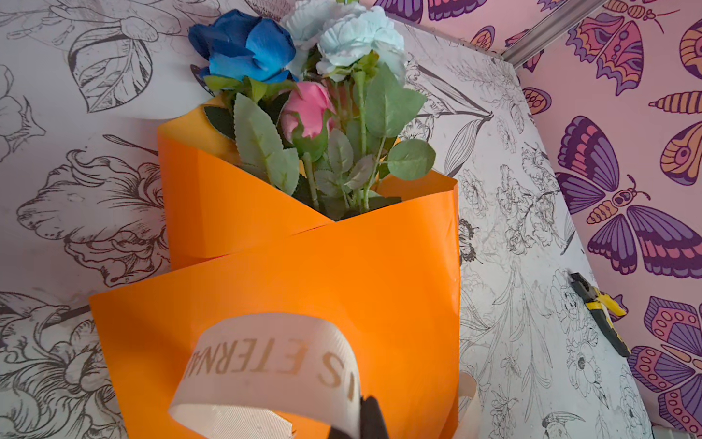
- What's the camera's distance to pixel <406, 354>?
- I'd say 10.3 inches.
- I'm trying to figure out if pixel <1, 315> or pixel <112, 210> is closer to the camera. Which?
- Should be pixel <1, 315>.
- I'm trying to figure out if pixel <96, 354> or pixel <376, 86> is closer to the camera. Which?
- Pixel <96, 354> is in front.
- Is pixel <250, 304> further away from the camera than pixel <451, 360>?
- No
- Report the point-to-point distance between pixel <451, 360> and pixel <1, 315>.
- I get 12.2 inches.
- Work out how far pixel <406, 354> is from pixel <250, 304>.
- About 5.4 inches apart.
